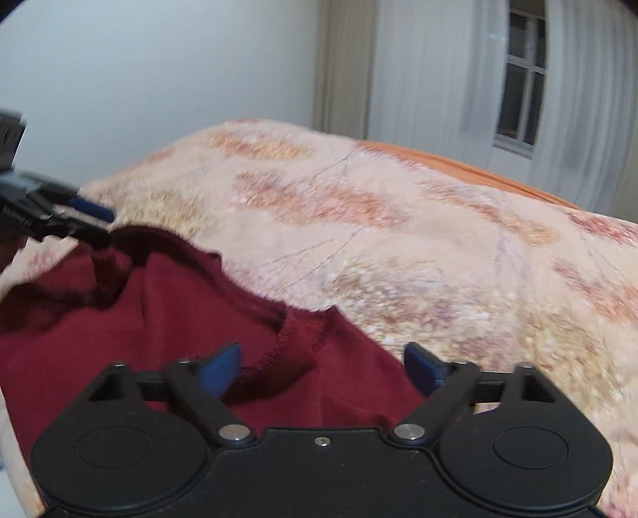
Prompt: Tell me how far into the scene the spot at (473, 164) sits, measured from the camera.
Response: about 2191 mm

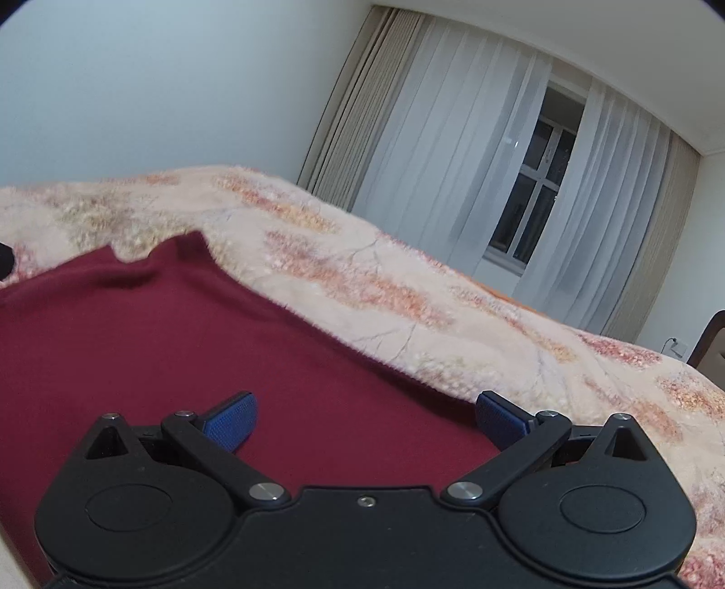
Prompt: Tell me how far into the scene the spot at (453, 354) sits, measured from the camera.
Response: about 388 mm

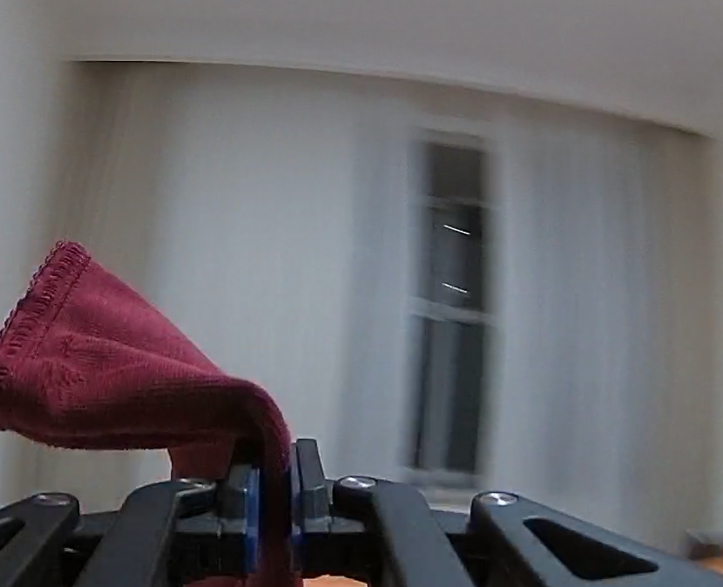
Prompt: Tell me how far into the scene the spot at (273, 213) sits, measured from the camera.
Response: about 2806 mm

